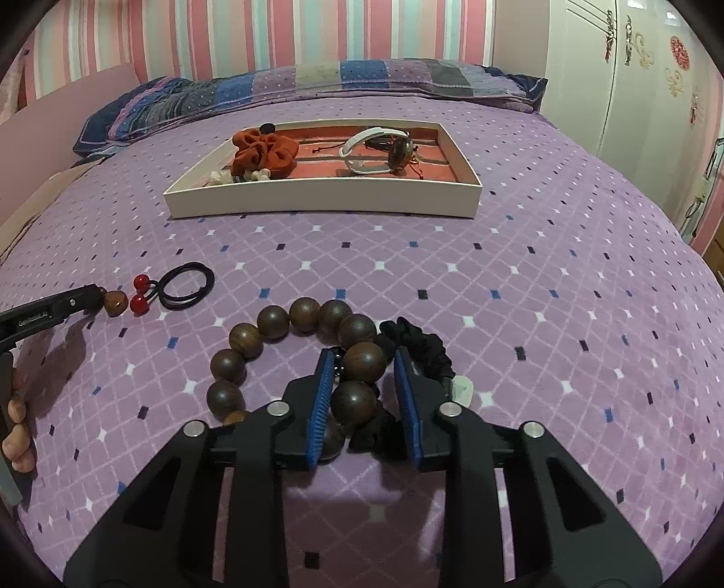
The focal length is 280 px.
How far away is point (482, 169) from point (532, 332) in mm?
263

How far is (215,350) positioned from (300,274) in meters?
0.080

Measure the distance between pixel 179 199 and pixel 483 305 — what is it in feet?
0.994

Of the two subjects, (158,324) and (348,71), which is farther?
(348,71)

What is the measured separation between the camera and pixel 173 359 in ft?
0.460

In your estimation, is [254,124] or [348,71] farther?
[348,71]

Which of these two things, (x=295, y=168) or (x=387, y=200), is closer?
(x=387, y=200)

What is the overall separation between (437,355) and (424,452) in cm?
7.0

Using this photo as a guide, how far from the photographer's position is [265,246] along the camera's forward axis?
0.715 ft

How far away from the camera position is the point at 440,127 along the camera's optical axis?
36.6 cm

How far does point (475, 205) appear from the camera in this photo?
0.231m

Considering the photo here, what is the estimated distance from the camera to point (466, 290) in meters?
0.179

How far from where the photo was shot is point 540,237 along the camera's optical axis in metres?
0.222

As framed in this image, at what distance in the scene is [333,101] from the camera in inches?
28.70

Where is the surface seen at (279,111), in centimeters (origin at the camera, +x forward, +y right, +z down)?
(67.1, -23.7, -51.5)

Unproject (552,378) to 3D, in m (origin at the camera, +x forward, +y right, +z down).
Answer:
(0.123, 0.106, 0.050)

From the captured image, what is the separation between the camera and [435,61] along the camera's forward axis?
972mm

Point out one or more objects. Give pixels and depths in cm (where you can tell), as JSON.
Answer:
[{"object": "bed", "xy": [543, 317], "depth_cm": 15.7}, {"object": "wooden bead bracelet", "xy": [290, 358]}]
